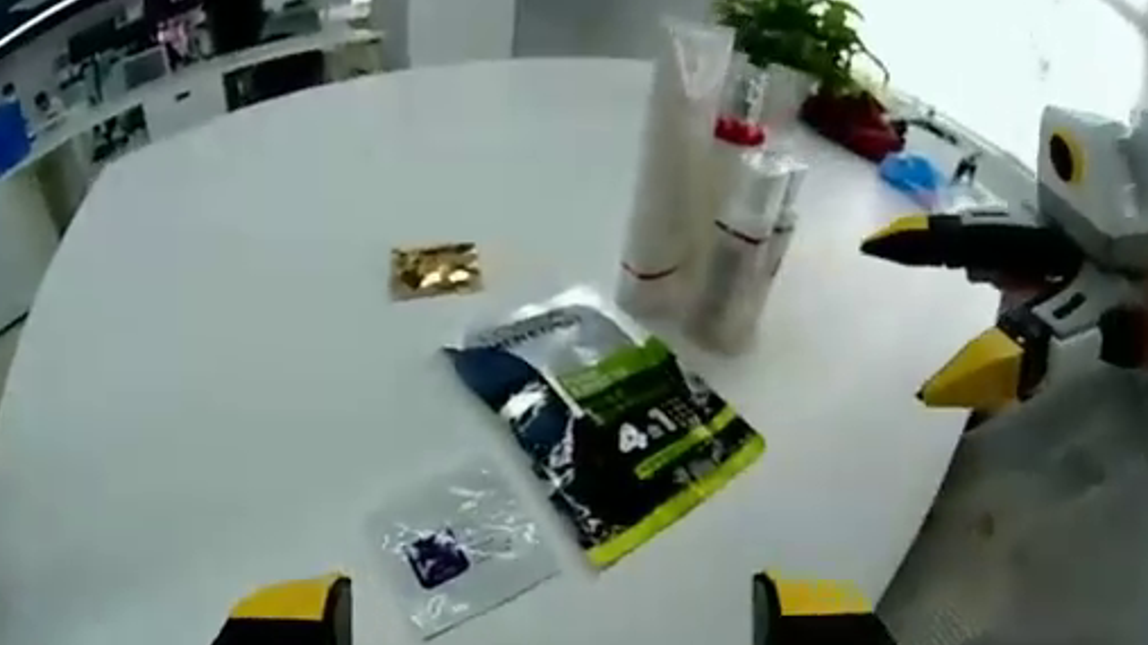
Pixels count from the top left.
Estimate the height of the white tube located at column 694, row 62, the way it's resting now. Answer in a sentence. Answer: It stands 177 mm high.
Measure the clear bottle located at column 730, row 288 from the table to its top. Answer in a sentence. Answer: It stands 120 mm high.
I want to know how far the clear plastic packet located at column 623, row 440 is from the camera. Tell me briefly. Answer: Maybe 232 mm.
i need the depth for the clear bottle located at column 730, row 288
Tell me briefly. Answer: 255 mm or so.
